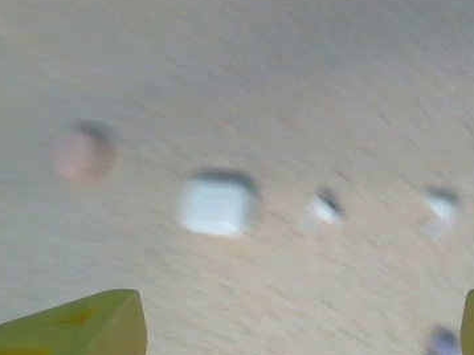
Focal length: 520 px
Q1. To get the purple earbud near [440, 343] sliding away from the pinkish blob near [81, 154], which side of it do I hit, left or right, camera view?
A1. left

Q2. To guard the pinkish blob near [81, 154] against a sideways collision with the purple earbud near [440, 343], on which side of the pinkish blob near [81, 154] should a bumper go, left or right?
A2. right

